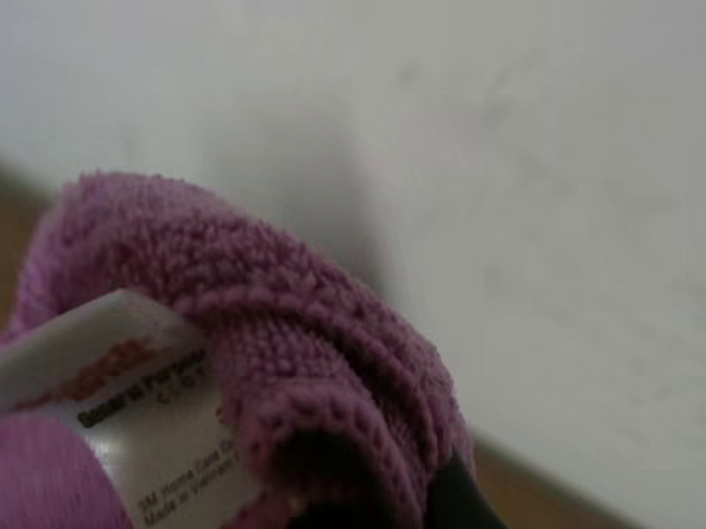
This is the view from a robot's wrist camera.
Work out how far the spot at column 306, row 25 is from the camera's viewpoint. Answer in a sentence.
The spot at column 306, row 25 sits 18.5 centimetres from the camera.

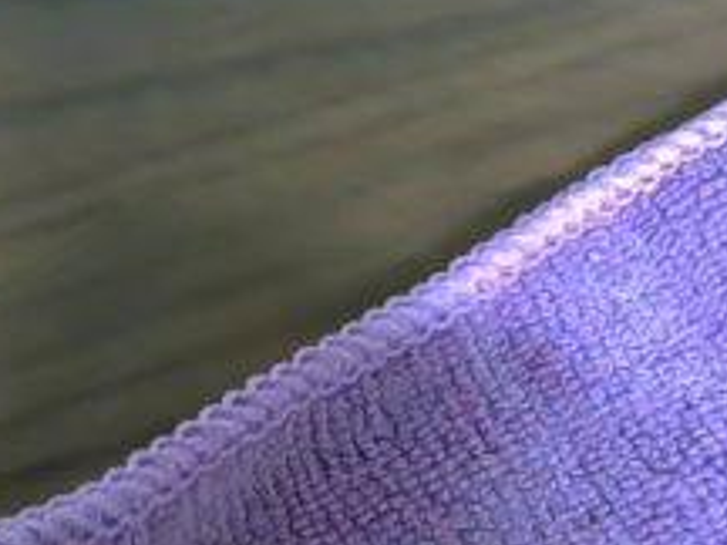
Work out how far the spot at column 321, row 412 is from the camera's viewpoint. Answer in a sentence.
The spot at column 321, row 412 sits 11.0 centimetres from the camera.

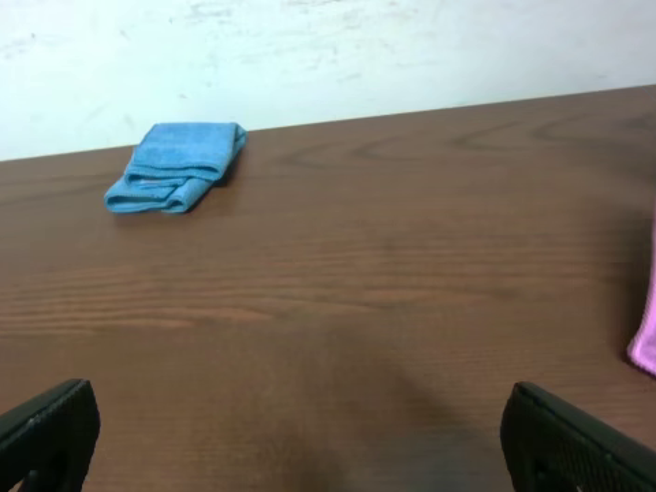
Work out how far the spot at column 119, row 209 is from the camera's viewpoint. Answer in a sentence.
The spot at column 119, row 209 sits 46.1 centimetres from the camera.

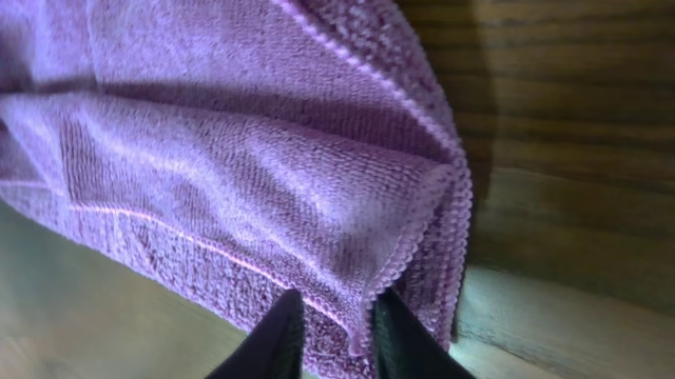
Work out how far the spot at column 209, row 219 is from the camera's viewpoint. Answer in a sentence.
The spot at column 209, row 219 sits 13.0 centimetres from the camera.

